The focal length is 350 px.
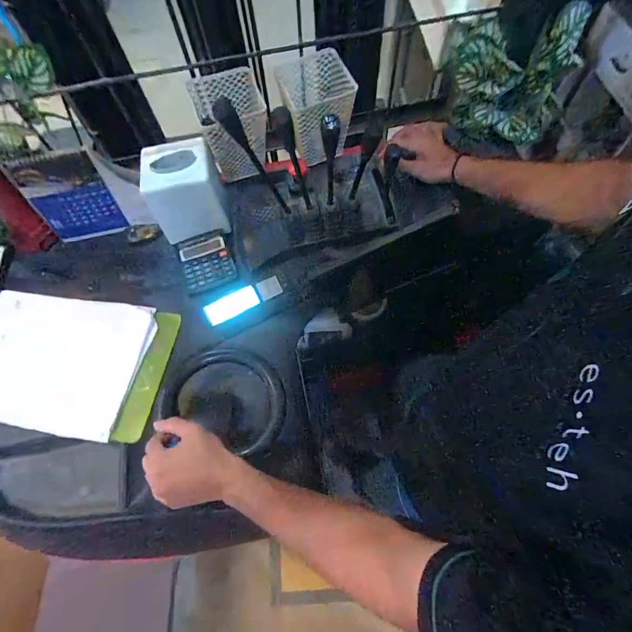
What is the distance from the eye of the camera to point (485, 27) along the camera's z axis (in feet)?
2.075

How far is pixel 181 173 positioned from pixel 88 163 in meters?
0.176

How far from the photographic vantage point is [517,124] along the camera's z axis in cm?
62.8

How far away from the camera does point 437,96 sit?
2.232 ft

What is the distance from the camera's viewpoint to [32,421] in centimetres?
56.3

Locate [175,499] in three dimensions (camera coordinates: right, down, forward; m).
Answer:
(-0.176, 0.231, 0.434)

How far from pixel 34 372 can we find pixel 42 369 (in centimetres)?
1.6

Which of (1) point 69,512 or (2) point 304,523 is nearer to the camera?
(2) point 304,523

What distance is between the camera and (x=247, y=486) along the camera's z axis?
1.438ft

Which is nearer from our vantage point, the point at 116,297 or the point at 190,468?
the point at 190,468

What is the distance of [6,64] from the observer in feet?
1.733

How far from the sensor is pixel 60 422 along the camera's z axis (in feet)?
1.841

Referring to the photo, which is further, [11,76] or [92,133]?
[92,133]

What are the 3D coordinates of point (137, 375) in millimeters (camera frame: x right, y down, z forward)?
(-305, 102, 592)

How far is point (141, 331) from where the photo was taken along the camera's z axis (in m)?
0.621

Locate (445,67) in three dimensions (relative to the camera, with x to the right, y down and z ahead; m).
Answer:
(0.245, -0.468, 0.653)

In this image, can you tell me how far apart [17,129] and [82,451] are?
1.885ft

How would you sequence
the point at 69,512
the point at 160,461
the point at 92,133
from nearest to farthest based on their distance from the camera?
the point at 160,461 < the point at 69,512 < the point at 92,133

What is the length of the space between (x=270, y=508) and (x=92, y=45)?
105.7 cm

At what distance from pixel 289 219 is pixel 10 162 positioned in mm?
475

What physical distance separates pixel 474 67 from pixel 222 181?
522mm

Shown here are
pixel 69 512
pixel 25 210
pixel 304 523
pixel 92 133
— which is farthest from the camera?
pixel 92 133

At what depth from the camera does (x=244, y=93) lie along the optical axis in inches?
25.19
